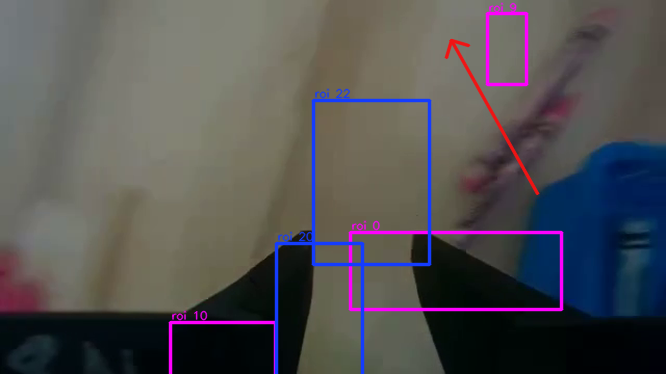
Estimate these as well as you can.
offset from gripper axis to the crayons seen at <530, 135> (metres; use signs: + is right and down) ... (0.069, -0.030)
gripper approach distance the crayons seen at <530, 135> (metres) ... 0.039
